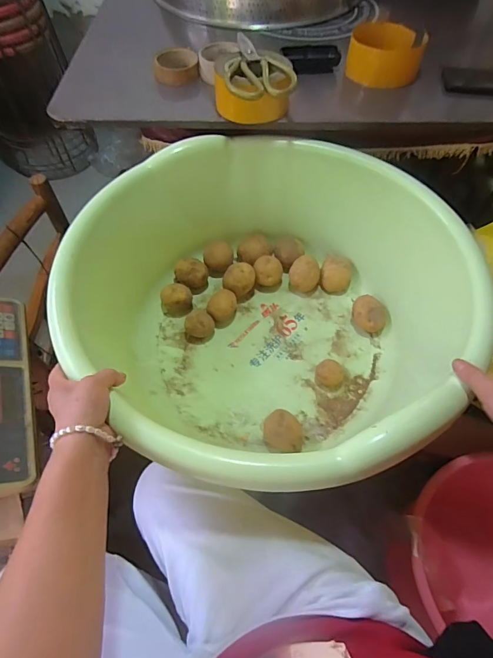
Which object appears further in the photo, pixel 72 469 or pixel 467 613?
pixel 467 613

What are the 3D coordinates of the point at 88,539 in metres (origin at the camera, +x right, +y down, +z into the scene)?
(-0.129, 0.173, 0.317)

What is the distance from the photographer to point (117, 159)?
1.577 metres

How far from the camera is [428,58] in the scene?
117.1 centimetres

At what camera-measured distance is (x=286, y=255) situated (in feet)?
2.524

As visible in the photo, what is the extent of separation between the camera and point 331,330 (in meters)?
0.717

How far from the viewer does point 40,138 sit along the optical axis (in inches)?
56.08

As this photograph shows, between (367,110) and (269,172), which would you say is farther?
(367,110)

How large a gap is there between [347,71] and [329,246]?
1.075 feet

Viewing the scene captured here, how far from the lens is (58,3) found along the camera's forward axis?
131.6cm

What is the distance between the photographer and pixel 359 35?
2.292 ft

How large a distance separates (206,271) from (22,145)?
119.4 centimetres

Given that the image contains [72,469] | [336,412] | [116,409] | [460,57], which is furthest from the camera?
[460,57]

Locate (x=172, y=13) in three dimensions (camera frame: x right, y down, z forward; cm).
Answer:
(-17.8, -75.4, 92.8)

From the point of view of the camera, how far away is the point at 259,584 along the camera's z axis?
0.391 meters

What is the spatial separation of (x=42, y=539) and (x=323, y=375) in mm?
449

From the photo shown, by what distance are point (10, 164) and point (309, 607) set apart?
1.802 meters

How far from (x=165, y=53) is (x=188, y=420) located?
650 millimetres

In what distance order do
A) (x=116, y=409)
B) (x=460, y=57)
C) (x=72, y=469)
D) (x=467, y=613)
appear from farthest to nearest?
(x=460, y=57)
(x=467, y=613)
(x=116, y=409)
(x=72, y=469)

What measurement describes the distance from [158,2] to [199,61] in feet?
1.291

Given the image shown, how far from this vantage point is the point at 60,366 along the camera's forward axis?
1.458 feet

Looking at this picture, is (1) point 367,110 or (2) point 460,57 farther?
(2) point 460,57

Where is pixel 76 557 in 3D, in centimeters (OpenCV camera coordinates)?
(-13.3, 17.9, 30.3)
